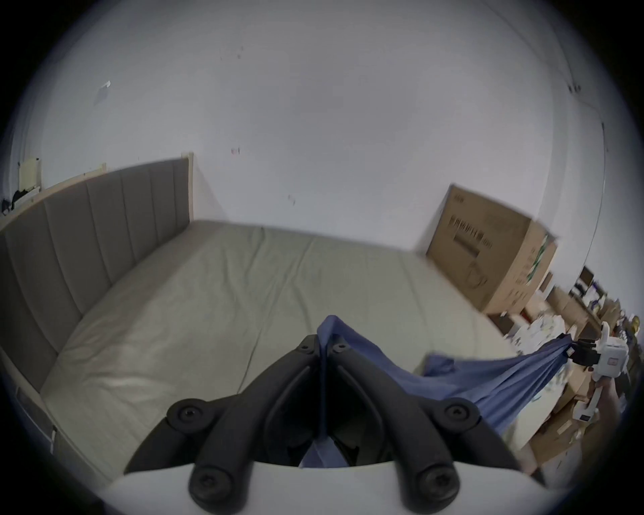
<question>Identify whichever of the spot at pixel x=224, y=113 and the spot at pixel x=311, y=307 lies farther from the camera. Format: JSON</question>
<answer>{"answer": "spot at pixel x=224, y=113"}</answer>
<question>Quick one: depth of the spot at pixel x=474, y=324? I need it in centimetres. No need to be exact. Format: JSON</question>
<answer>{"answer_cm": 60}</answer>
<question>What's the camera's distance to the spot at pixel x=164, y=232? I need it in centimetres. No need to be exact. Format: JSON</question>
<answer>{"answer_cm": 68}</answer>
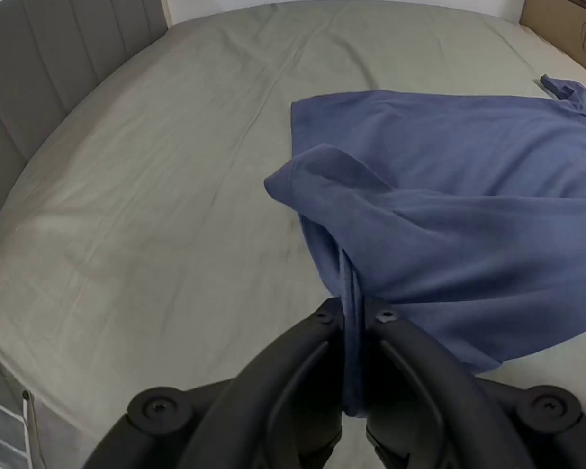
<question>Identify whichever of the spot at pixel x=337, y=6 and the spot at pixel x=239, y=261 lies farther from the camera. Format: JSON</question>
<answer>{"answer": "spot at pixel x=337, y=6"}</answer>
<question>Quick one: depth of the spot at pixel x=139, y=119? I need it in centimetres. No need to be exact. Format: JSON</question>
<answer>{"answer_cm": 36}</answer>
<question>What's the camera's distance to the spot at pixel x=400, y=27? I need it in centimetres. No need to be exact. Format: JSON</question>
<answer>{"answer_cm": 47}</answer>
